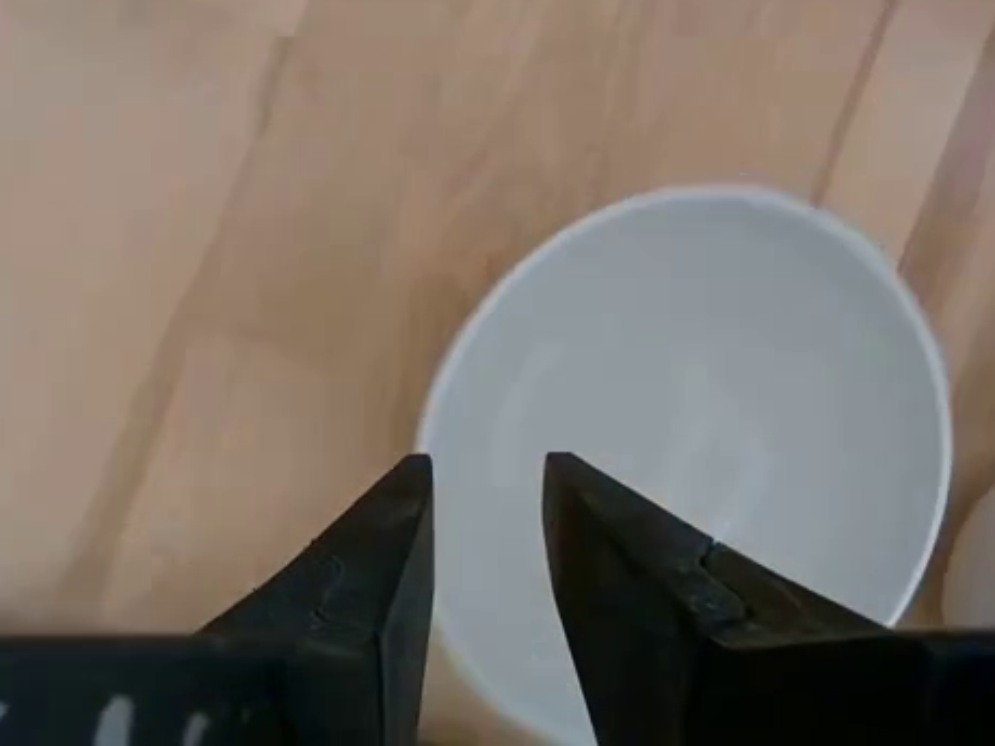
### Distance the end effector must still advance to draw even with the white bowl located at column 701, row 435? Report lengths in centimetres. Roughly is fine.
Estimated 14 centimetres.

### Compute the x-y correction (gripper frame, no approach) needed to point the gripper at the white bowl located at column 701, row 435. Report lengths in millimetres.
The in-plane displacement from the gripper axis to the white bowl located at column 701, row 435 amounts to 88 millimetres right and 57 millimetres down.

